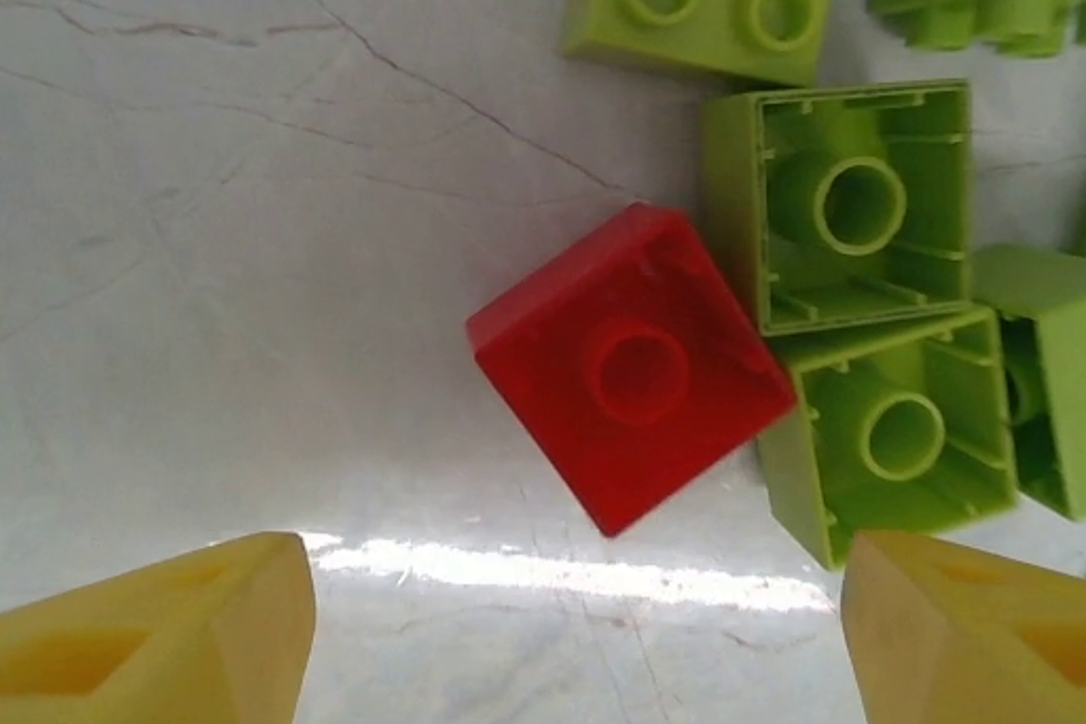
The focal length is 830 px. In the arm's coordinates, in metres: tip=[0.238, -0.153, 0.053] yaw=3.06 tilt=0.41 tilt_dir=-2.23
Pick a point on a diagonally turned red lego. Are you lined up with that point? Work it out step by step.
Diagonally turned red lego: at (629, 365)
Going straight down, the gripper lands at: (519, 459)
Gap right in the image ≈ 0.011 m
Gap up in the image ≈ 0.019 m
Image right, in the arm's axes = (cos(yaw), sin(yaw)) = (cos(3.06), sin(3.06)) = (-0.997, 0.082)
Image up, in the arm's axes = (-sin(yaw), cos(yaw)) = (-0.082, -0.997)
Move = gap right × image right + gap up × image up = 0.011 × (-0.997, 0.082) + 0.019 × (-0.082, -0.997) = (-0.013, -0.018) m
New position = tip + move = (0.238, -0.153) + (-0.013, -0.018) = (0.225, -0.171) m
Distance to move = √((-0.013)² + (-0.018)²) = 0.022 m
Lined up (within 0.02 m)? 0.022 ≥ 0.02, so no
